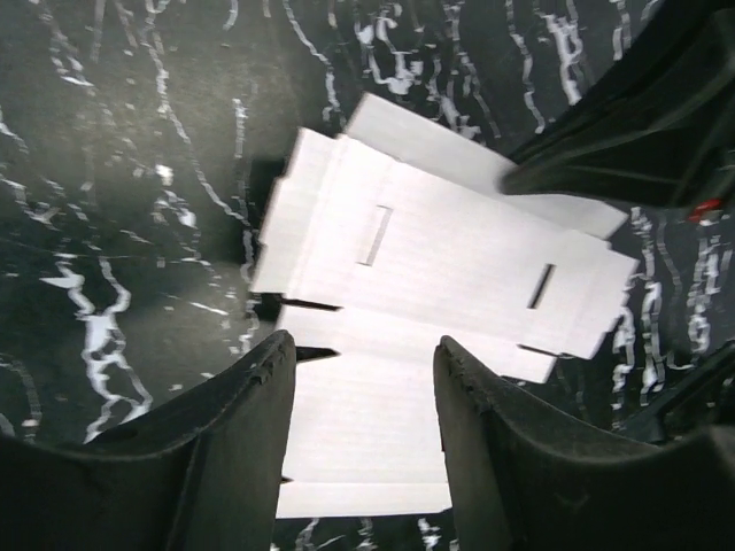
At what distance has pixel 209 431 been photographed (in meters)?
0.074

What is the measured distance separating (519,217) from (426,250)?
0.059 meters

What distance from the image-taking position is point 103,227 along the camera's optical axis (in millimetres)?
215

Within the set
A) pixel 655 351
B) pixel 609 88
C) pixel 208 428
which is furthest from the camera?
pixel 655 351

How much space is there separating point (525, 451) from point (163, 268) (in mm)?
205

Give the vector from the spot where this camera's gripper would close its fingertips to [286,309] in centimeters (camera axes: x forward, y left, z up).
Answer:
(9.7, 3.8, 0.2)

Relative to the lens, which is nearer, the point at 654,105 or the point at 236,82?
the point at 654,105

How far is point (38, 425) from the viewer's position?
21.6 centimetres

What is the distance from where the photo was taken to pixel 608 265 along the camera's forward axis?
326mm

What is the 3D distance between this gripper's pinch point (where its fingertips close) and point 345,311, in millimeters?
110

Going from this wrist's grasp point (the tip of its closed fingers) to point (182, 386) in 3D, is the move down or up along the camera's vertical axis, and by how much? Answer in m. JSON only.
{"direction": "down", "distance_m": 0.035}

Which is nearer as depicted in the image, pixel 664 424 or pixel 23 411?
pixel 23 411

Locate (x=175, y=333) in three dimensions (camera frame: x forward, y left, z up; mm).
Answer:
(237, 92, -28)

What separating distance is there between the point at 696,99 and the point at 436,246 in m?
0.131

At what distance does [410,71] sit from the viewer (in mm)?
272

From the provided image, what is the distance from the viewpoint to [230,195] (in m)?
0.238

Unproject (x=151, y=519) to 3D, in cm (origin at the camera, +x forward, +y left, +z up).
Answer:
(5.5, 2.4, -2.7)

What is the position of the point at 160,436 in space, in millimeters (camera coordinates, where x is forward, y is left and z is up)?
(70, 30, -23)

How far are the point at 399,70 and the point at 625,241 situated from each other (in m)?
0.233

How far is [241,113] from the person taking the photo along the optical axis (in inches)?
9.24

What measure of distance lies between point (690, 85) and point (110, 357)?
25.7 cm

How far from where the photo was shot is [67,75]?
0.200m

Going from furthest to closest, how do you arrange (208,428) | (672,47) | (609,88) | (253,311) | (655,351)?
(655,351), (253,311), (609,88), (672,47), (208,428)

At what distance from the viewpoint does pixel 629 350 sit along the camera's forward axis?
41.1cm

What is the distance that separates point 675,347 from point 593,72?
26.2cm

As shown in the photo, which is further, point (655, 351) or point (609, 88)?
point (655, 351)

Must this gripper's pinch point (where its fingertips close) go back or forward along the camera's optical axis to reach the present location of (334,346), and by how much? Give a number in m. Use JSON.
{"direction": "forward", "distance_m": 0.115}
